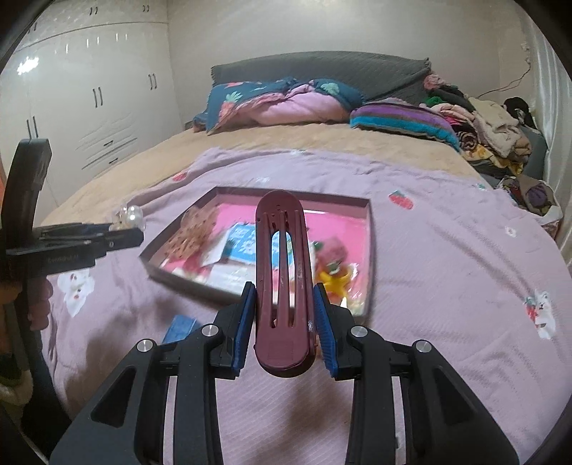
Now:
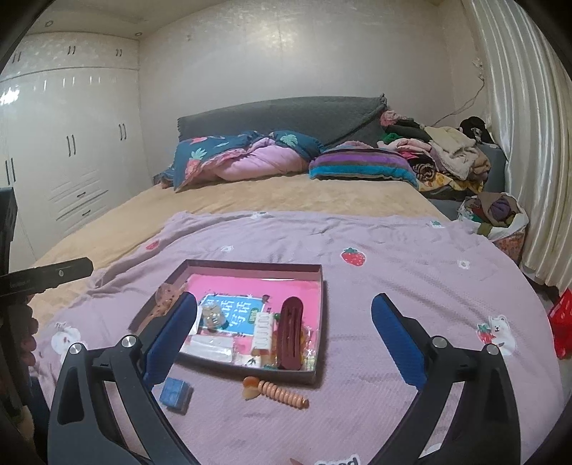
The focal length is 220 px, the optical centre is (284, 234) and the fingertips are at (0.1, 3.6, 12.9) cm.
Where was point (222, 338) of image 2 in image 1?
[250, 269]
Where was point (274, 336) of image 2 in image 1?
[315, 271]
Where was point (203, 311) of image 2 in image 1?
[229, 240]
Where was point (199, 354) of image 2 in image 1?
[220, 286]
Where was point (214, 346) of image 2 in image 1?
[239, 278]
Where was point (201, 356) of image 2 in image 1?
[223, 289]
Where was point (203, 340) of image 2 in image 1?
[226, 271]
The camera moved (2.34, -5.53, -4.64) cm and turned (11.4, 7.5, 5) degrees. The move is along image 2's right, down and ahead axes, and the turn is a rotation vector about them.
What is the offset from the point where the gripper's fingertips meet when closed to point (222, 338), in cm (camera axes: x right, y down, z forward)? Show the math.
In image 1: (250, 269)
Lens distortion: too large to triangulate
Estimated depth ~ 28.7 cm
Right of the camera ~ -9.0 cm
Down from the camera ~ 15.1 cm
From the fingertips = (right, down, depth) - fingertips = (-9.0, 15.1, 28.7) - (0.1, 3.6, 12.9) = (-9.1, 11.5, 15.8) cm
Would closing now pinch that exact spot? no
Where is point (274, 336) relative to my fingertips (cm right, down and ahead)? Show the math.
In image 1: (315, 271)
Lens distortion: too large to triangulate
Estimated depth ~ 27.4 cm
Right of the camera ~ -1.3 cm
Down from the camera ~ 13.7 cm
From the fingertips = (right, down, depth) - fingertips = (-1.3, 13.7, 27.4) - (0.1, 3.6, 12.9) = (-1.4, 10.1, 14.5) cm
Would closing now pinch that exact spot? no
